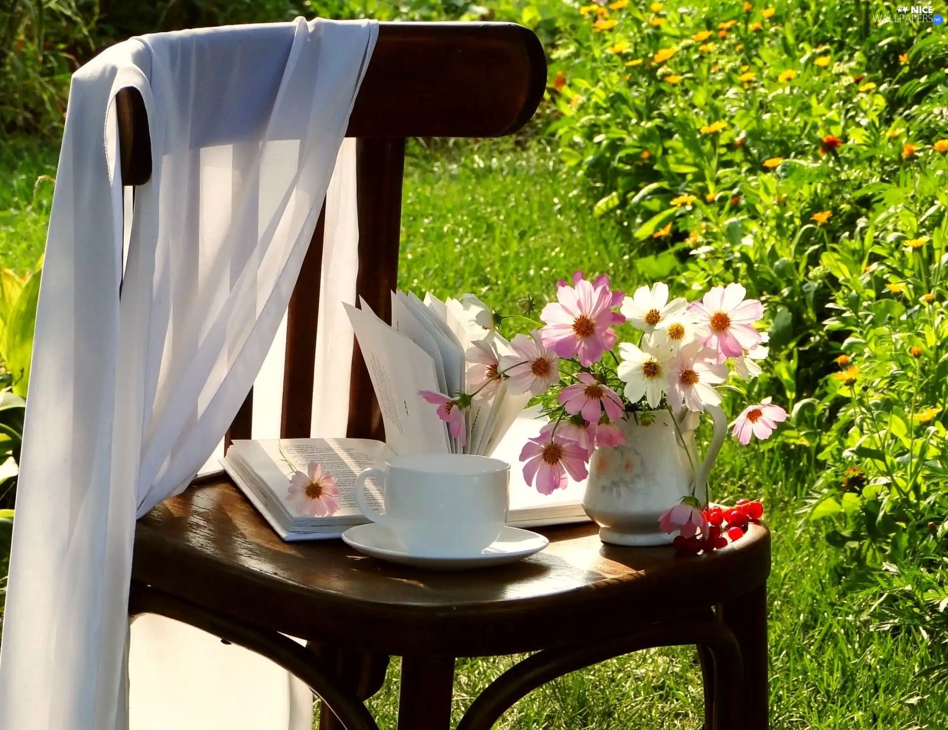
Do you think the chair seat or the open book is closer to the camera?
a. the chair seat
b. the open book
a
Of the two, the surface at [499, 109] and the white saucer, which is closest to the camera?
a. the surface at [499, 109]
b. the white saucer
b
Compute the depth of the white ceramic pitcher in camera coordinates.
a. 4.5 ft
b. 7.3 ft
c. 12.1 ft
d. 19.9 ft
a
